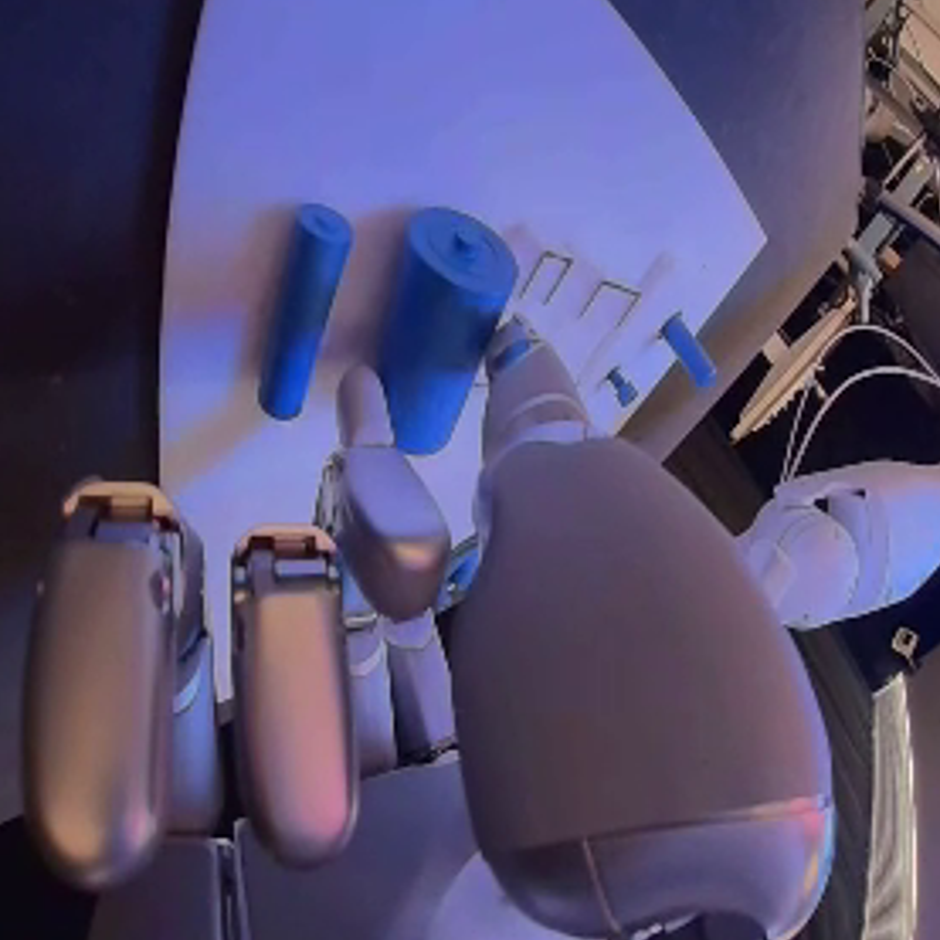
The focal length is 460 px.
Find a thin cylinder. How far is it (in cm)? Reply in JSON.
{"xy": [303, 307], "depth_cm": 10.4}
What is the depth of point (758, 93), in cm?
16.1
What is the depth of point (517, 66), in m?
0.101
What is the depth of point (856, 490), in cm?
33.4
